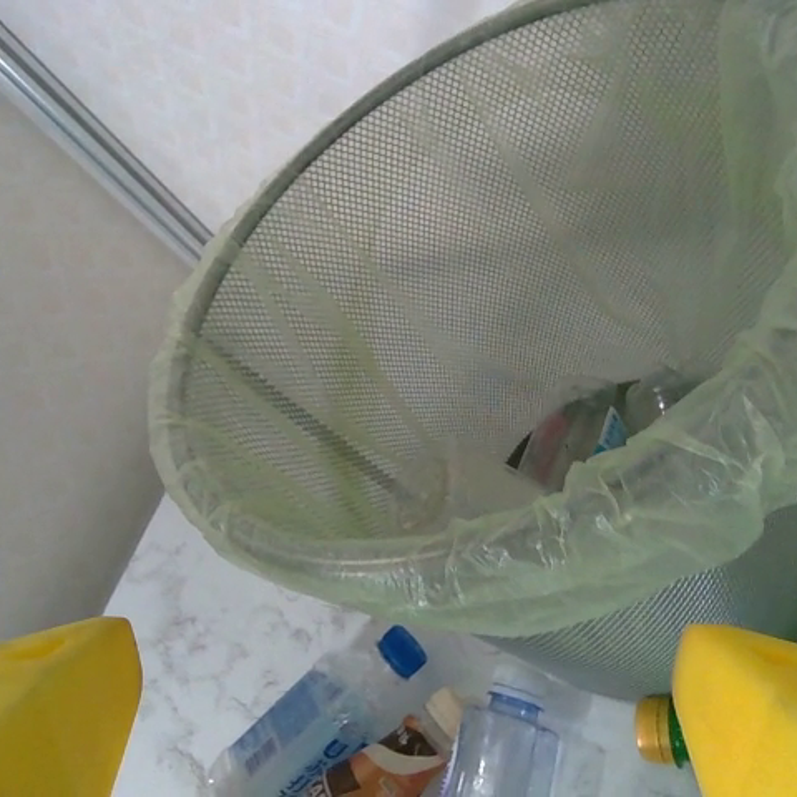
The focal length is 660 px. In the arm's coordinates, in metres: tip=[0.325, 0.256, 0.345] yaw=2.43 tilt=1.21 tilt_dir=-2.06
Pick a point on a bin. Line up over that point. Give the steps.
Bin: pixel (372, 557)
Spot straight below the gripper: below the picture
Gap right in the picture ~ -0.036 m
Gap up in the picture ~ 0.044 m
Picture right, in the arm's axes = (cos(yaw), sin(yaw)) = (cos(2.43), sin(2.43)) = (-0.757, 0.653)
Picture up, in the arm's axes = (-sin(yaw), cos(yaw)) = (-0.653, -0.757)
Move = gap right * picture right + gap up * picture up = -0.036 * (-0.757, 0.653) + 0.044 * (-0.653, -0.757) = (-0.001, -0.057) m
New position = tip + move = (0.325, 0.256) + (-0.001, -0.057) = (0.324, 0.199) m
Distance to move = sqrt((-0.001)**2 + (-0.057)**2) = 0.057 m
Lined up before moving (within 0.02 m)? 0.057 >= 0.02, so no
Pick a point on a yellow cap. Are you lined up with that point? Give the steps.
Yellow cap: pixel (653, 728)
Spot straight below the gripper: below the picture
Gap right in the picture ~ -0.027 m
Gap up in the picture ~ 0.057 m
Picture right, in the arm's axes = (cos(yaw), sin(yaw)) = (cos(2.43), sin(2.43)) = (-0.757, 0.653)
Picture up, in the arm's axes = (-sin(yaw), cos(yaw)) = (-0.653, -0.757)
Move = gap right * picture right + gap up * picture up = -0.027 * (-0.757, 0.653) + 0.057 * (-0.653, -0.757) = (-0.017, -0.061) m
New position = tip + move = (0.325, 0.256) + (-0.017, -0.061) = (0.308, 0.195) m
Distance to move = sqrt((-0.017)**2 + (-0.061)**2) = 0.063 m
Lined up (within 0.02 m)? 0.063 >= 0.02, so no
